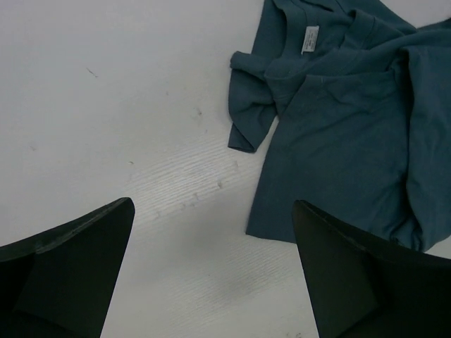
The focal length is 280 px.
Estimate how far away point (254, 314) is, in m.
0.303
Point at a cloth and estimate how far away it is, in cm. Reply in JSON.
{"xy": [354, 151], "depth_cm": 30.1}
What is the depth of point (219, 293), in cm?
30.3
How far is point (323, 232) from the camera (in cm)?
10.4
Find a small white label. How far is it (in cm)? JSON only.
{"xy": [312, 31], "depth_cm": 30.5}
